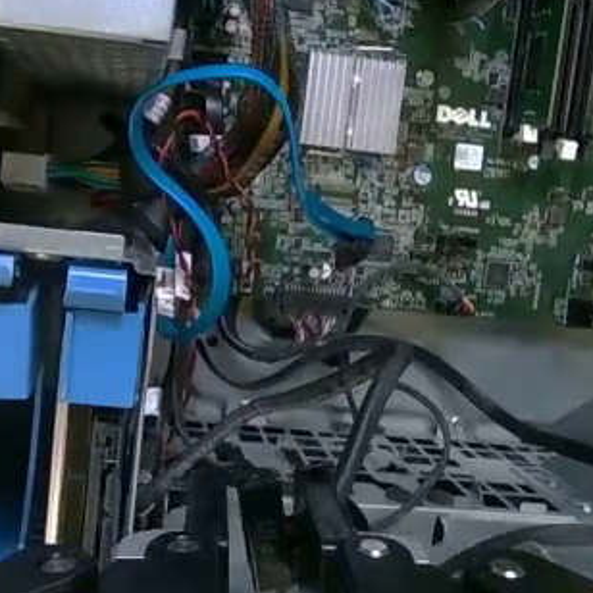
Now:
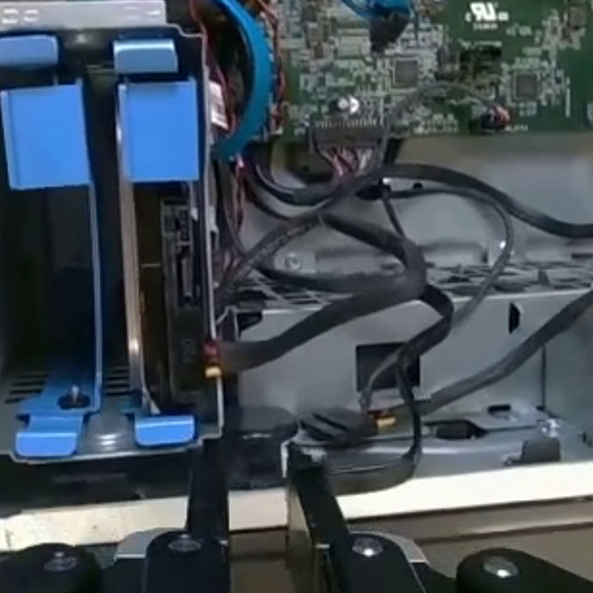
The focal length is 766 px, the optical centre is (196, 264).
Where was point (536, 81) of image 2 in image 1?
[508, 271]
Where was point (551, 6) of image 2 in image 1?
[533, 202]
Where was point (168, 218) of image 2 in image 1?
[99, 434]
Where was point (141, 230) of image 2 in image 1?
[71, 442]
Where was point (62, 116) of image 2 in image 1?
[9, 333]
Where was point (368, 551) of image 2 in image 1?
on the gripper
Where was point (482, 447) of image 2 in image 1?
out of view
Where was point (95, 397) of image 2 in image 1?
hidden
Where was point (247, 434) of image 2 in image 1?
out of view
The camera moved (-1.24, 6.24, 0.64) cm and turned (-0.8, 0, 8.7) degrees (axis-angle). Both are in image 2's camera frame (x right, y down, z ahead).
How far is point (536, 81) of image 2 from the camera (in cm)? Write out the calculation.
In image 1: (508, 271)
Lens distortion: small
With the camera's turn undone = (508, 271) rotated by (0.8, 0, -8.7) degrees = (505, 213)
Parallax in y = 213 - 81 = 132 px
Pixels from centre = 213 - 264 = -51 px
Depth = (focal length * move down - pixels from centre * move ahead) / parallax = (766 * 6.24 - (-51) * 0.64) / 132 = (4779.84 - (-32.64)) / 132 = 4812.48 / 132 = 36.5 cm
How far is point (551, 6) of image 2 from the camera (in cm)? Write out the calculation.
In image 1: (533, 202)
Lens distortion: small
With the camera's turn undone = (533, 202) rotated by (0.8, 0, -8.7) degrees = (519, 141)
Parallax in y = 141 - 6 = 135 px
Pixels from centre = 141 - 264 = -123 px
Depth = (focal length * move down - pixels from centre * move ahead) / parallax = (766 * 6.24 - (-123) * 0.64) / 135 = (4779.84 - (-78.72)) / 135 = 4858.56 / 135 = 36.0 cm
